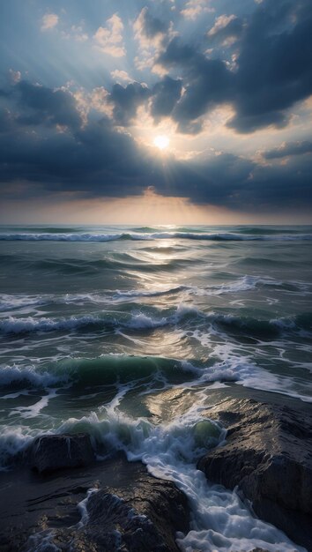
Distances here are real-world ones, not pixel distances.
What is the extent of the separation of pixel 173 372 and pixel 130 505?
3.79m

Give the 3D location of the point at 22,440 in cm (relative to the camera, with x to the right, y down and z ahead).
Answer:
(-177, 218, 401)

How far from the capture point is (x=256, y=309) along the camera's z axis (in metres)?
10.7

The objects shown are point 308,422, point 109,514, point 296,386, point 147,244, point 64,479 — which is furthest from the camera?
point 147,244

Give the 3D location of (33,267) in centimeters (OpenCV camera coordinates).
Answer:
(-764, -52, 1878)

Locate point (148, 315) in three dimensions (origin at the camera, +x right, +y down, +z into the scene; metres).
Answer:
(-0.25, 1.31, 10.07)

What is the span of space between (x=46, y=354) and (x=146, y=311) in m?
4.00

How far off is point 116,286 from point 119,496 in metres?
12.1

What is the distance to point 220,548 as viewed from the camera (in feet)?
8.64

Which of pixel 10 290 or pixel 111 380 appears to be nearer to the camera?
pixel 111 380

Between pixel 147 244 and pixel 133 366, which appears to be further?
pixel 147 244

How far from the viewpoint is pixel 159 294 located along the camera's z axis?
12.8 metres

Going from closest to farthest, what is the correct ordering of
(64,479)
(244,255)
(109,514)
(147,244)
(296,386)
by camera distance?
(109,514) → (64,479) → (296,386) → (244,255) → (147,244)

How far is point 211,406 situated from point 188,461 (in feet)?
4.16

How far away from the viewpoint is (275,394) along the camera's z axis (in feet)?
17.5

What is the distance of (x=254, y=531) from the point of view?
278 centimetres

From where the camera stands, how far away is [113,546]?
2307mm

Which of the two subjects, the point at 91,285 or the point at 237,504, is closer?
the point at 237,504

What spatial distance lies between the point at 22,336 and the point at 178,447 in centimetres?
610

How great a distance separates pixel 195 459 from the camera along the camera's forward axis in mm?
3750

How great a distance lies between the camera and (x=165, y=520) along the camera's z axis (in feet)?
8.75

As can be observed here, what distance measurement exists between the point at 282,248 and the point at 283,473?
32.3 m

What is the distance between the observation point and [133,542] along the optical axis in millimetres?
2326
